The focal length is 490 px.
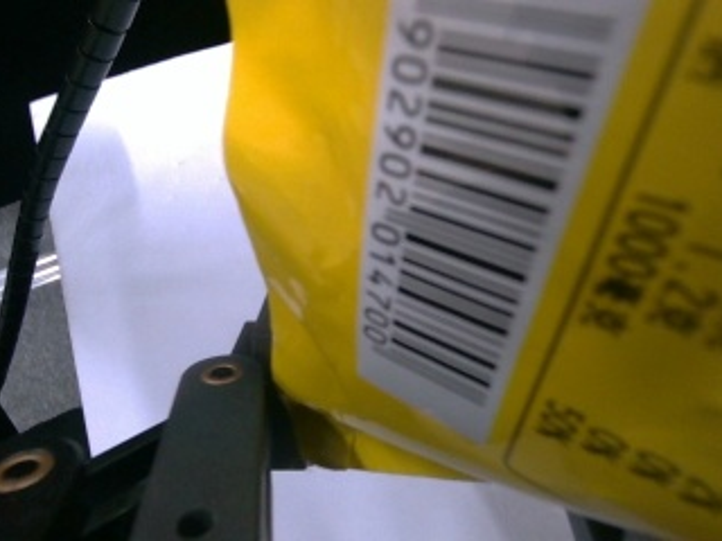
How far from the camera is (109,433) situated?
0.584 ft

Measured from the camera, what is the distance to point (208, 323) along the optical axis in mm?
206

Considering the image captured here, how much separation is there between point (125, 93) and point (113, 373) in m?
0.202

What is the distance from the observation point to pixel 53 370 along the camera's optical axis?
91.2cm

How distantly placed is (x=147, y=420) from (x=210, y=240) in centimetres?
8.9

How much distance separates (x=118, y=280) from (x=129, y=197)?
0.183ft

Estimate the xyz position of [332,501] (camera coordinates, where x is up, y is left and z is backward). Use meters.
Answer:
(-0.076, 0.009, -0.160)

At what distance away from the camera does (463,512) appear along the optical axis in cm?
15.5

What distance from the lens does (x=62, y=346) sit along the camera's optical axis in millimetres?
941

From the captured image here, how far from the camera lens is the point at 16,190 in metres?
0.995

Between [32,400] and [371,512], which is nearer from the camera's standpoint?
[371,512]

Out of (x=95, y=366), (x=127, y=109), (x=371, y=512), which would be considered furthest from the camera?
(x=127, y=109)

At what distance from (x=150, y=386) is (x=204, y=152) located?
0.462ft

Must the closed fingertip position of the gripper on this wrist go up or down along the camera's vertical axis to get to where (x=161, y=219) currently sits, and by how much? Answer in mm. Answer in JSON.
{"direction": "up", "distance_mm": 32}

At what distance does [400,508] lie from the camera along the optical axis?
157 millimetres

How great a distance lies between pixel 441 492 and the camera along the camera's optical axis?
160 mm

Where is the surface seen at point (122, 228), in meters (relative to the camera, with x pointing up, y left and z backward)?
(0.021, 0.119, -0.243)

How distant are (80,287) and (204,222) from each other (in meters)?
0.063

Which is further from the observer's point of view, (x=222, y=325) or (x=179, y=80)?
(x=179, y=80)

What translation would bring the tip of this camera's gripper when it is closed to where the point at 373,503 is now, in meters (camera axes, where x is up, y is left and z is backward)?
(-0.069, 0.004, -0.046)

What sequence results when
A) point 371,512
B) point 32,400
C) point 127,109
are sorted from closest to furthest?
point 371,512 < point 127,109 < point 32,400

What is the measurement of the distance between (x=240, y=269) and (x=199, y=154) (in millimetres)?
90

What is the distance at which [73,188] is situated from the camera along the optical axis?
0.263 meters

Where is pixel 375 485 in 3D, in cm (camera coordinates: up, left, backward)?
(-7.1, -0.5, -16.2)

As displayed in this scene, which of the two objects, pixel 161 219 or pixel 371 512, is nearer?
pixel 371 512

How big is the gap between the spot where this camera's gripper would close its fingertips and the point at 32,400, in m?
1.007
